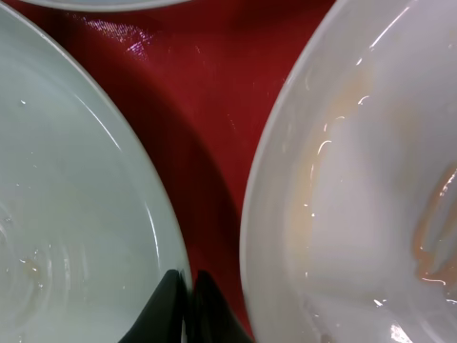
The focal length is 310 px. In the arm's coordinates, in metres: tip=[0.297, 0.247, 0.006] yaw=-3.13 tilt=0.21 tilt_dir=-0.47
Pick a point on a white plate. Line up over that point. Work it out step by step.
White plate: pixel (22, 177)
Where the gripper would land: (193, 262)
Offset right in the picture ≈ -0.059 m
Offset up in the picture ≈ 0.028 m
Picture right, in the arm's axes = (cos(yaw), sin(yaw)) = (cos(-3.13), sin(-3.13)) = (-1.000, -0.012)
Picture up, in the arm's axes = (-sin(yaw), cos(yaw)) = (0.012, -1.000)
Move = offset right × picture right + offset up × picture up = -0.059 × (-1.000, -0.012) + 0.028 × (0.012, -1.000) = (0.059, -0.027) m
Target = tip + move = (0.297, 0.247) + (0.059, -0.027) = (0.356, 0.220) m
Length of the move = √(0.059² + (-0.027)²) = 0.065 m
Lined up before moving (within 0.02 m)? 0.065 ≥ 0.02, so no
